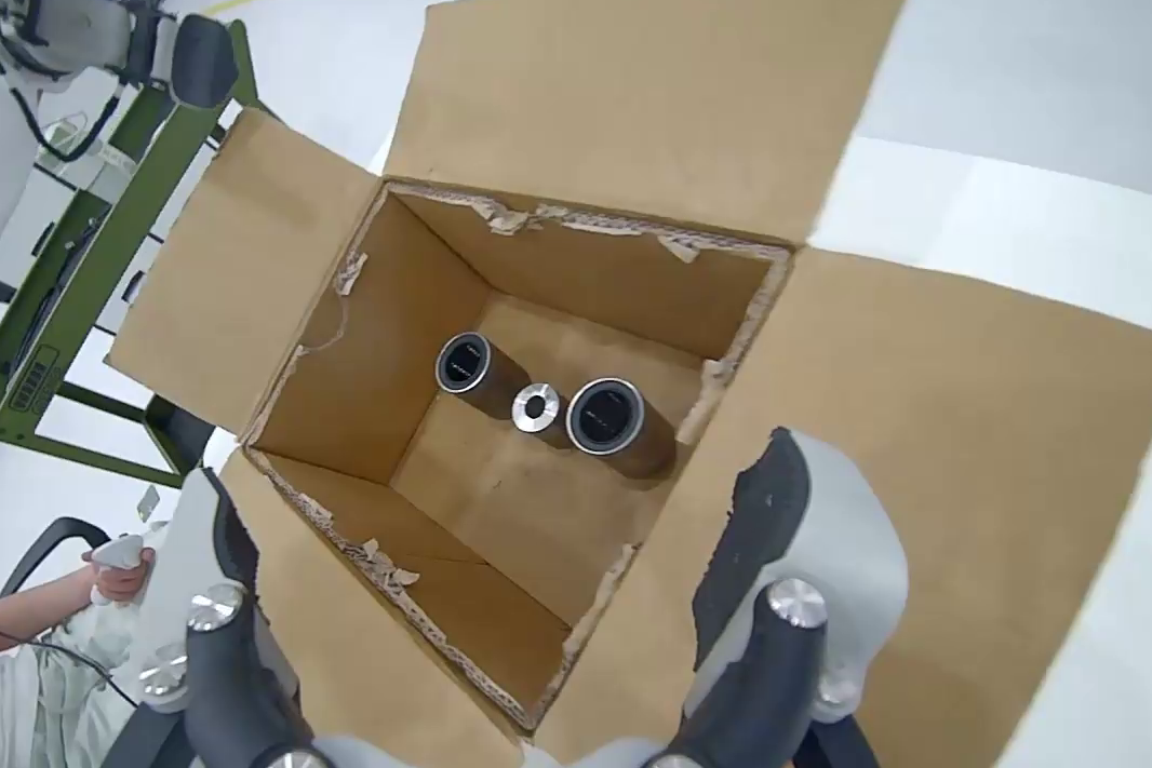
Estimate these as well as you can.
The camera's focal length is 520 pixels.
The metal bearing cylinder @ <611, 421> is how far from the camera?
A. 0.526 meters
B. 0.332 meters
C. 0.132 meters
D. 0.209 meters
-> B
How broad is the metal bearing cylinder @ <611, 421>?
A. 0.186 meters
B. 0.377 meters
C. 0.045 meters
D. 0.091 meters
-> C
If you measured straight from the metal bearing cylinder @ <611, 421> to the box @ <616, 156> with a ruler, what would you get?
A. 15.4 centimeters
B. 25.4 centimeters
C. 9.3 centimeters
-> A
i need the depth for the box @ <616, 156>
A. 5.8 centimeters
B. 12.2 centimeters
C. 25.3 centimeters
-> C
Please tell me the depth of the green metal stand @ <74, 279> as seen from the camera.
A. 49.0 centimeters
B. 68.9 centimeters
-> B
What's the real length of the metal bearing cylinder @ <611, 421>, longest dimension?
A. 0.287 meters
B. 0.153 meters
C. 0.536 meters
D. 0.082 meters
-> D
